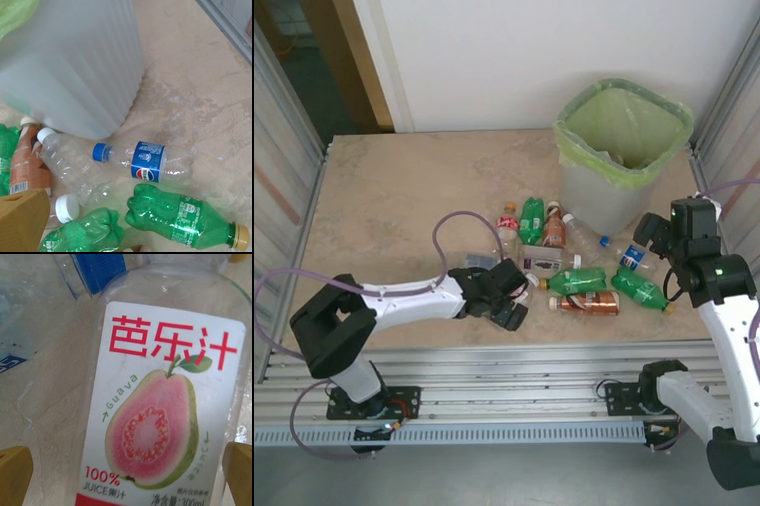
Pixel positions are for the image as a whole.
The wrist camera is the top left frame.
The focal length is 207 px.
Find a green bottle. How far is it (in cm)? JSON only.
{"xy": [183, 215], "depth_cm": 26.0}
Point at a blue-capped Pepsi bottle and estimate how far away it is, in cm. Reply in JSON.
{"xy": [140, 160], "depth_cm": 29.9}
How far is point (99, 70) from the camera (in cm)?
23.3
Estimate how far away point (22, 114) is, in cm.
43.7
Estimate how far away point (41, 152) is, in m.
0.352
